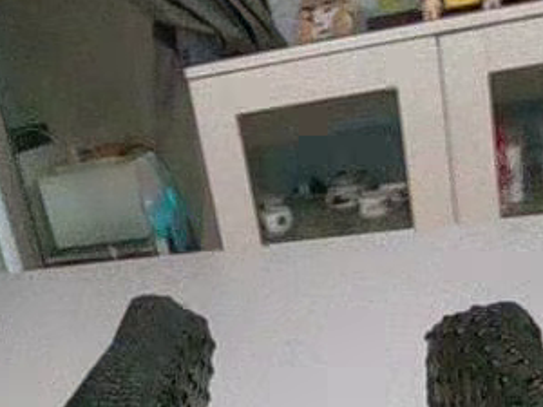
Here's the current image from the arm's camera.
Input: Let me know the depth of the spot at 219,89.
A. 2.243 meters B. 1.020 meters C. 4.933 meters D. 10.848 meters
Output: B.
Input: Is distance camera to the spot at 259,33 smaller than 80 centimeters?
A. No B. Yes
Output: A.
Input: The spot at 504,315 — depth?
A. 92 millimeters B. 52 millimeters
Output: A.
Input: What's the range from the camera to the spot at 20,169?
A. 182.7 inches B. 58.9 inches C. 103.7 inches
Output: B.
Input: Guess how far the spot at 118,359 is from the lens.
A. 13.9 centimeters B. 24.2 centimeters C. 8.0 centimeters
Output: C.
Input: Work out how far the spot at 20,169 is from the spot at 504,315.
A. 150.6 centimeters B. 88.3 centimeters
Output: A.
